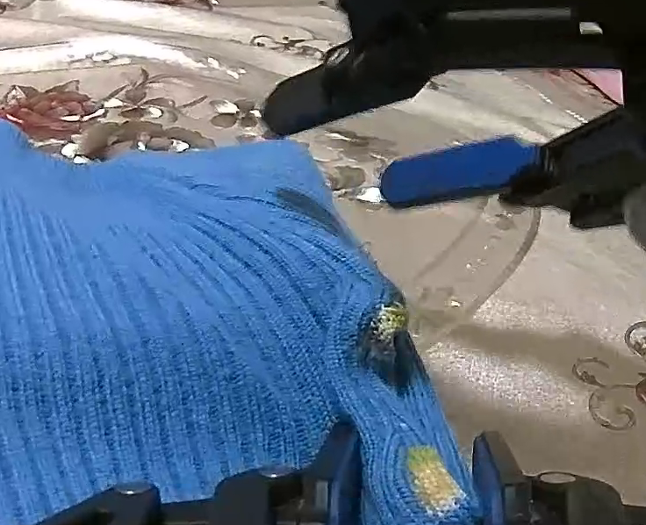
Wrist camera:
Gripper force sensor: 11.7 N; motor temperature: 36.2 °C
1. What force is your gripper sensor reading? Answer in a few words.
11.7 N
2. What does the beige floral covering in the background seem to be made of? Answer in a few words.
Shiny, satin-like fabric
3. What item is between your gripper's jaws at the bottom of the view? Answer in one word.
Sweater
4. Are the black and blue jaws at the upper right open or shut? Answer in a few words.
They are open
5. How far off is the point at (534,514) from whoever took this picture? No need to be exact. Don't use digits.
ten centimetres
